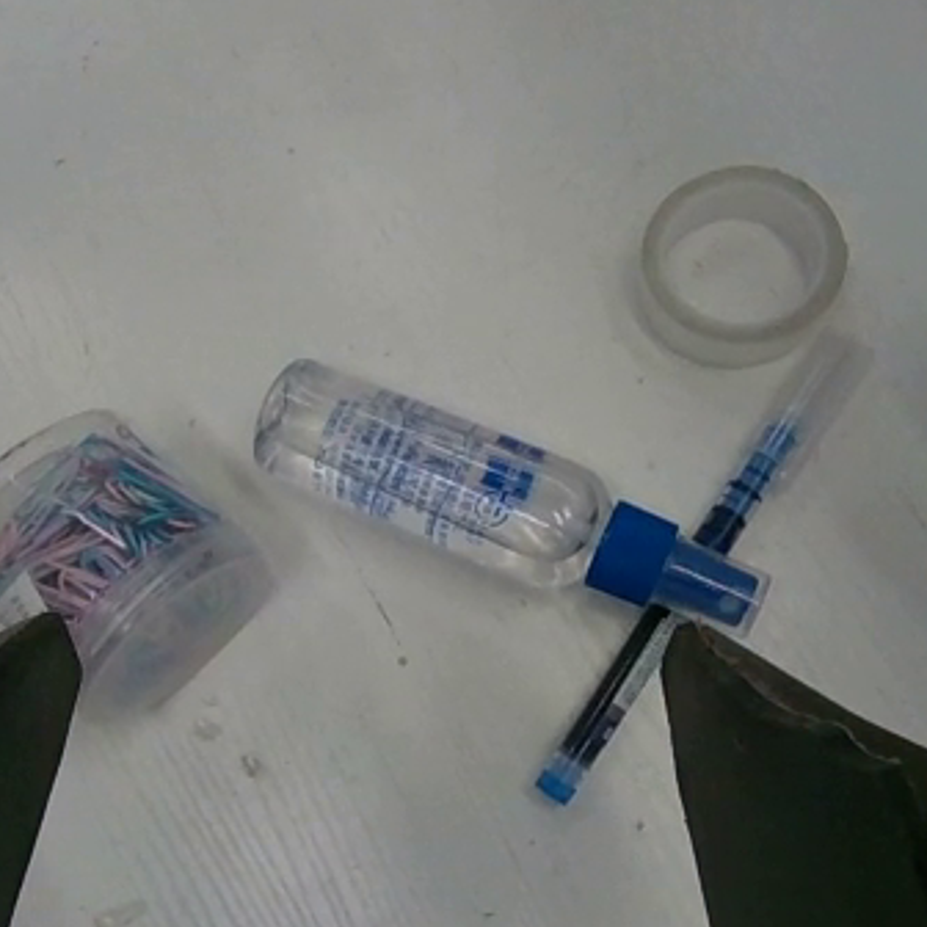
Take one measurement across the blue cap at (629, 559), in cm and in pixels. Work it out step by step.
Real span ~ 2.1 cm
Opposite edges: (614, 594), (650, 513)
Span in the image = sqrt((650 - 614)**2 + (594 - 513)**2) = 89 px
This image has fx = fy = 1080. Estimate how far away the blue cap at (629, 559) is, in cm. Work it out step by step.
Depth = focal length * real span / span in the image = 1080 * 2.1 / 89 = 25.5 cm
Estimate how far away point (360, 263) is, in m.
0.308
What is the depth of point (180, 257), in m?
0.315
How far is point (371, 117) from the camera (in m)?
0.316
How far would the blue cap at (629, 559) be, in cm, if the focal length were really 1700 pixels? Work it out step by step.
Depth = focal length * real span / span in the image = 1700 * 2.1 / 89 = 40.1 cm
